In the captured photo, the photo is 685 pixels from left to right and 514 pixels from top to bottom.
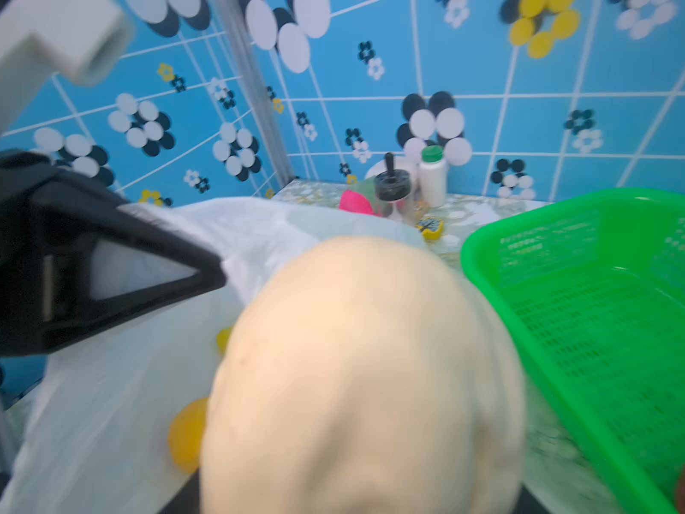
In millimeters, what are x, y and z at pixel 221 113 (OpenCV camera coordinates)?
(-300, -333, 703)

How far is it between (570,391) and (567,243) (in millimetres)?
233

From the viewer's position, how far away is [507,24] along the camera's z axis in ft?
1.460

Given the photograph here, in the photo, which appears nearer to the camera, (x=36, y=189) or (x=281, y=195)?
(x=36, y=189)

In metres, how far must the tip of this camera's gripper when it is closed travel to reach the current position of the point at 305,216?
0.093

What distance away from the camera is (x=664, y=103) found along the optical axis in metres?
0.404

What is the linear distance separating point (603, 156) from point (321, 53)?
567mm

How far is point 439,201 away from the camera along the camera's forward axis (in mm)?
586

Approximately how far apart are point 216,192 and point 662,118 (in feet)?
2.809

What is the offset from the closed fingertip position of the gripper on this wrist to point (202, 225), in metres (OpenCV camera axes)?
(-0.066, -0.063, 0.038)

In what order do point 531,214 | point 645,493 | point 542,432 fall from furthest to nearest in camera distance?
point 531,214 > point 542,432 > point 645,493

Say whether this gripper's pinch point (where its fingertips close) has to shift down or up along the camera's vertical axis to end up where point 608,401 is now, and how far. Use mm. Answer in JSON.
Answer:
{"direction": "down", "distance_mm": 84}

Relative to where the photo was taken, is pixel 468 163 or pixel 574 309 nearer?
pixel 574 309

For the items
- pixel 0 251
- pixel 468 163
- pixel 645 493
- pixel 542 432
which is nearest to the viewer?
pixel 0 251

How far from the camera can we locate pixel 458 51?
1.630 ft

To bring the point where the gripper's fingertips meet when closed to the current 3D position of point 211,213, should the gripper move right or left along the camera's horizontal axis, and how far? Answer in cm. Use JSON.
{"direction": "left", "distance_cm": 6.5}

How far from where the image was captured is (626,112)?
1.412 ft

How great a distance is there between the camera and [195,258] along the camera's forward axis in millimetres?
137

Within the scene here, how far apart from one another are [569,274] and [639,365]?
127 mm

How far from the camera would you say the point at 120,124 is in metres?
0.542

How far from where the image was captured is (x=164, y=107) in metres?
0.598

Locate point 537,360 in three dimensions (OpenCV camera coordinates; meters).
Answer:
(0.160, 0.079, 0.239)

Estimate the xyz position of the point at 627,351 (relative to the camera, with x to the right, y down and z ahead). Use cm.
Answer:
(31.2, 9.6, 31.8)

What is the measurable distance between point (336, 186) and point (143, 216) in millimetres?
646

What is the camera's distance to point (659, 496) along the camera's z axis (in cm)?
16.7

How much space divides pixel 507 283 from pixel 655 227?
0.171 m

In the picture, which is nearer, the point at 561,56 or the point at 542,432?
the point at 542,432
